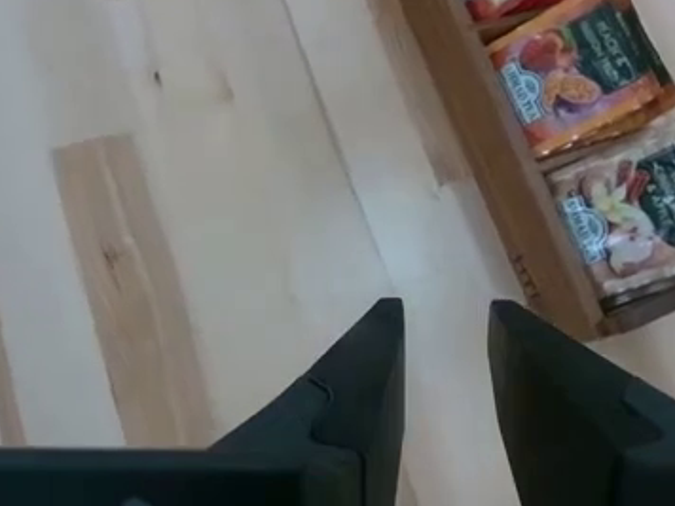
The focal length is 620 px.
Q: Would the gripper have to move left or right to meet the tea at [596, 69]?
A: right
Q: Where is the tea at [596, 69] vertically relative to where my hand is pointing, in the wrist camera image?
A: up 1.7 centimetres
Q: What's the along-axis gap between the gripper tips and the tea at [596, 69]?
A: 20.3 centimetres
